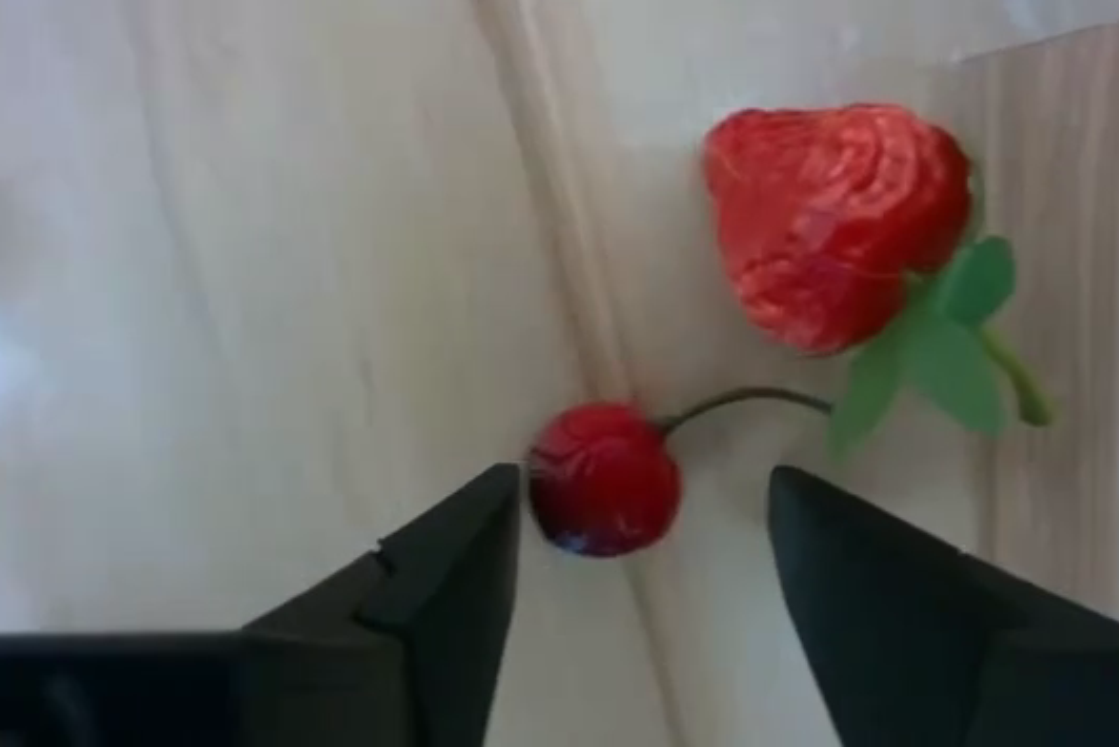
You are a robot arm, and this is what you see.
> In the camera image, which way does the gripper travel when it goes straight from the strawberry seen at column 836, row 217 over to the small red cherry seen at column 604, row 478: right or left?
Left
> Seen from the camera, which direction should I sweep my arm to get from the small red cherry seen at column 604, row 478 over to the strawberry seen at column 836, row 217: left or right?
Right
